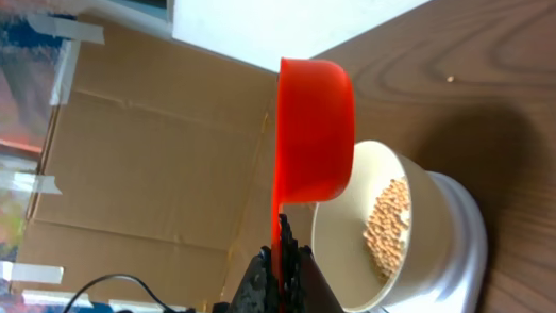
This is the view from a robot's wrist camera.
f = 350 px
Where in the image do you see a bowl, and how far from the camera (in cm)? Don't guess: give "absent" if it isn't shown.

column 344, row 266, 39.7cm

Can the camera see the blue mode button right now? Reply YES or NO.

NO

